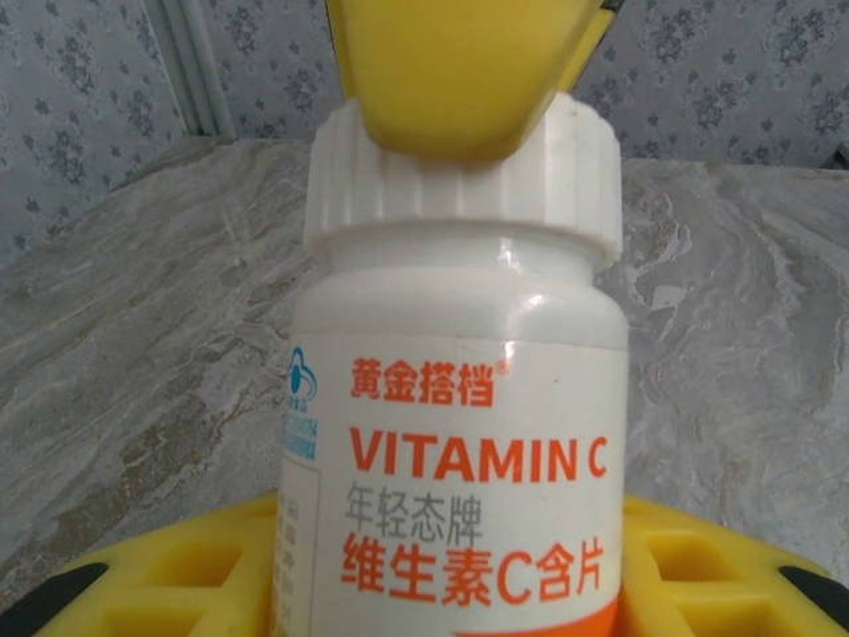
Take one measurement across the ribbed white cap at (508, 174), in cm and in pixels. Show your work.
Physical span ≈ 3.9 cm
Endpoints: (310, 163), (620, 181)
Apparent span = √((620 − 310)² + (181 − 163)²) = 311 px
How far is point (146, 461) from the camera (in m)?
0.27
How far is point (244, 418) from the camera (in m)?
0.29
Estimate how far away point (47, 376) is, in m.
0.31
